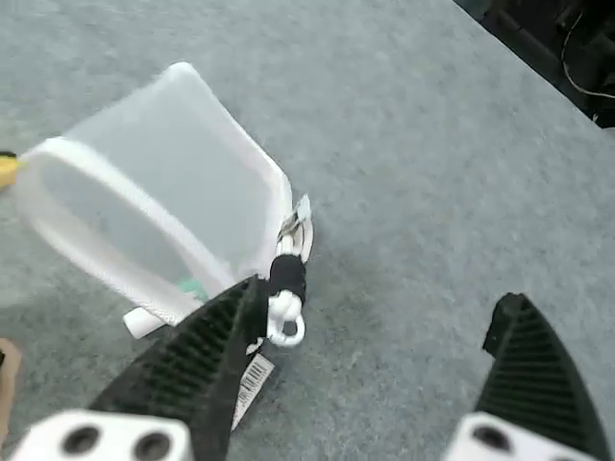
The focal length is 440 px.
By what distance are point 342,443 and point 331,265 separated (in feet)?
0.422

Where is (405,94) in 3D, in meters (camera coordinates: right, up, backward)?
(0.096, 0.122, -0.403)

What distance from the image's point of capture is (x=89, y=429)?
73mm

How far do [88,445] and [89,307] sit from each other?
0.856 ft

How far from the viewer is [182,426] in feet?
0.249

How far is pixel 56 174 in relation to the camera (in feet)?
0.521

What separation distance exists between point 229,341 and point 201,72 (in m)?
0.323

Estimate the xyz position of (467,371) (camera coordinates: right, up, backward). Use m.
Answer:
(0.129, -0.113, -0.342)

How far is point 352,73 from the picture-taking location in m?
0.400

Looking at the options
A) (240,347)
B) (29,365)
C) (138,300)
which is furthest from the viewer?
(29,365)

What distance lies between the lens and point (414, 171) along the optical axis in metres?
0.382

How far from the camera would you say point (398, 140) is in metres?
0.388

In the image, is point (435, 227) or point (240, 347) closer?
point (240, 347)

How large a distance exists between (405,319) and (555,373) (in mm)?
252

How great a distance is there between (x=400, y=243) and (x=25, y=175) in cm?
27.6

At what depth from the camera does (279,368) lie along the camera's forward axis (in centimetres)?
31.9

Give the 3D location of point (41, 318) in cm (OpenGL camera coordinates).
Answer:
(-17.8, -6.3, -30.0)

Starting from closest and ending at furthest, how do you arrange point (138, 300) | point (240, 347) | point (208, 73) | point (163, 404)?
point (163, 404)
point (240, 347)
point (138, 300)
point (208, 73)

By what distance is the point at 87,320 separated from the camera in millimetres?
304

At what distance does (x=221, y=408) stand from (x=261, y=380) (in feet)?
0.735

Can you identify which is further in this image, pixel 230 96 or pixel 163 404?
pixel 230 96

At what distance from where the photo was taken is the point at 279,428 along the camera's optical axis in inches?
12.16

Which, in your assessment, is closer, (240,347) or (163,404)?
(163,404)
